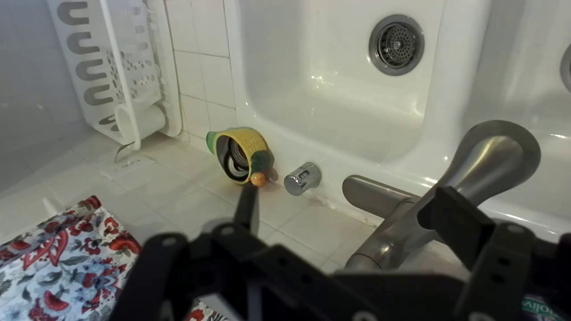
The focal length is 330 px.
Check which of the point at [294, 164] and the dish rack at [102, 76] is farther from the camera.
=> The dish rack at [102, 76]
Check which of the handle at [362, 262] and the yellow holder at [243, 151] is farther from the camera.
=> The yellow holder
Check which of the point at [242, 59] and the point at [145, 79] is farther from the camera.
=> The point at [145, 79]
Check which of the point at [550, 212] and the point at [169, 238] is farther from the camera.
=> The point at [550, 212]
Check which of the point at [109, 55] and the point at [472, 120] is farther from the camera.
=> The point at [109, 55]
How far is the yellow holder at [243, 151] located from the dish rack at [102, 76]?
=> Around 0.665 m
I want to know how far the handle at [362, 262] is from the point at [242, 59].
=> Around 0.446 m
